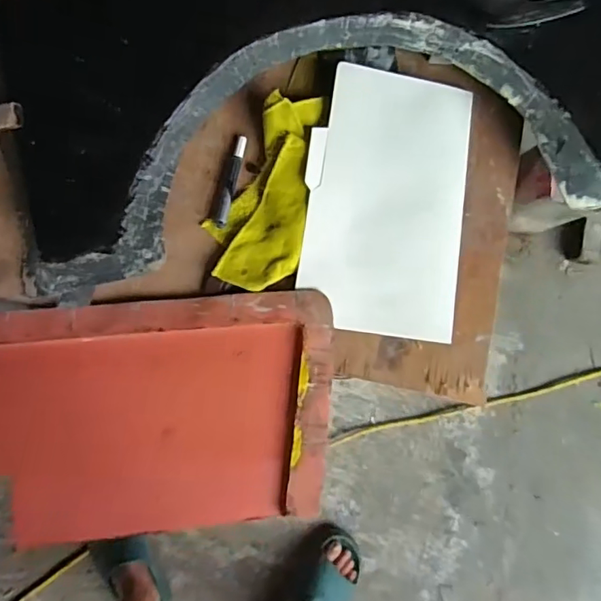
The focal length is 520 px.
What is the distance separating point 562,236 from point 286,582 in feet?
3.16

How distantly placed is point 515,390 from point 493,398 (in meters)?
0.05

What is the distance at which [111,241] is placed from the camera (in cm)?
68.3

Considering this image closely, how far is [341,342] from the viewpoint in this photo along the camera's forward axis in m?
0.73

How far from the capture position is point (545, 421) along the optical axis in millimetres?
1214

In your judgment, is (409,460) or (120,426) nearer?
(120,426)

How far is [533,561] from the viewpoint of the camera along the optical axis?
1.20m

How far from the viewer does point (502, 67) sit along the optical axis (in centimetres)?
68.9

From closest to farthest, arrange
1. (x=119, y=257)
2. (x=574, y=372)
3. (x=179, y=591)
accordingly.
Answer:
(x=119, y=257)
(x=179, y=591)
(x=574, y=372)

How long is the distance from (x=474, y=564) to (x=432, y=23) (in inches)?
42.14

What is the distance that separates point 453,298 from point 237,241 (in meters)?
0.31

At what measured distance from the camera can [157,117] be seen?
684 millimetres

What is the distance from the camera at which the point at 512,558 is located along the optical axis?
119.1cm

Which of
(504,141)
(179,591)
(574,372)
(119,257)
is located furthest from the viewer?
(574,372)

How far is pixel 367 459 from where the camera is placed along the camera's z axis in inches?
45.82

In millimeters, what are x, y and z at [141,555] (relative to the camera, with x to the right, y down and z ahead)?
(-320, 500, 1082)

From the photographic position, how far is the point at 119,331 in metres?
0.69

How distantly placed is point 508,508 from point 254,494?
29.07 inches

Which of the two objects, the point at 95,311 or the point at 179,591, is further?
the point at 179,591

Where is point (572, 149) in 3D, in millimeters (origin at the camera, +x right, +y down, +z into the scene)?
(369, -209, 706)

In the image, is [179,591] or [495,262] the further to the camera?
[179,591]

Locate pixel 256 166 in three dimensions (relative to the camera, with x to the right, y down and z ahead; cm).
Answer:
(-6.4, -19.7, 73.6)

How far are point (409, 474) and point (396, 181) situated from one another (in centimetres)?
72.0
